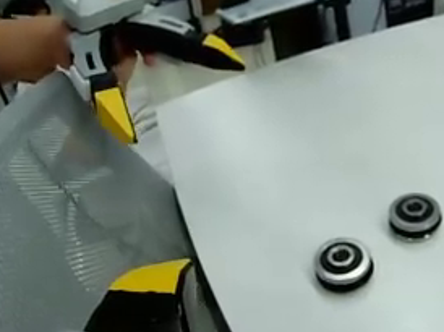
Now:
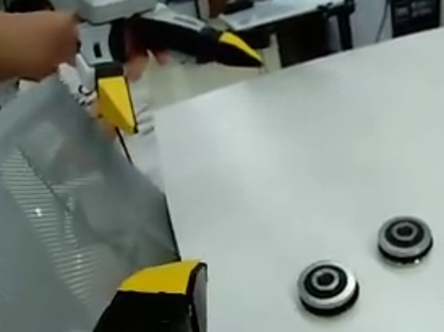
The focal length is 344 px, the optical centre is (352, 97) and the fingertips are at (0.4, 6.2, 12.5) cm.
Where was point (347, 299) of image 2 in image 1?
[361, 275]
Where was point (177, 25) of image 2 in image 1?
[163, 28]
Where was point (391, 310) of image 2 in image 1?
[404, 285]
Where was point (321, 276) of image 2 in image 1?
[337, 252]
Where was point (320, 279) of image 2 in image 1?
[335, 255]
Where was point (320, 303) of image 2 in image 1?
[336, 279]
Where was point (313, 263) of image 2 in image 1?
[328, 240]
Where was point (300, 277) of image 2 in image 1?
[316, 254]
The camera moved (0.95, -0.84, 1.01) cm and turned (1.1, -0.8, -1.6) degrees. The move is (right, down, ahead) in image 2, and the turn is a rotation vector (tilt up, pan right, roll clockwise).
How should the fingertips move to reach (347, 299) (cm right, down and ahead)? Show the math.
Match in image 1: (361, 275)
Lens distortion: too large to triangulate
Estimated depth ≈ 20.2 cm
Right of the camera ≈ -0.3 cm
Down from the camera ≈ 13.5 cm
Offset = (right, down, depth) − fingertips = (-0.3, 13.5, 20.2) − (0.4, 6.2, 12.5) = (-0.7, 7.3, 7.7) cm
Between the fingers? no
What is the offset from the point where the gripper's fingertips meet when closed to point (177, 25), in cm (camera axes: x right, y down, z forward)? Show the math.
Match in image 1: (163, 28)
Lens distortion: too large to triangulate
Estimated depth ≈ 27.0 cm
Right of the camera ≈ -15.4 cm
Down from the camera ≈ -6.4 cm
Offset = (right, down, depth) − fingertips = (-15.4, -6.4, 27.0) − (0.4, 6.2, 12.5) = (-15.8, -12.6, 14.5) cm
Between the fingers? no
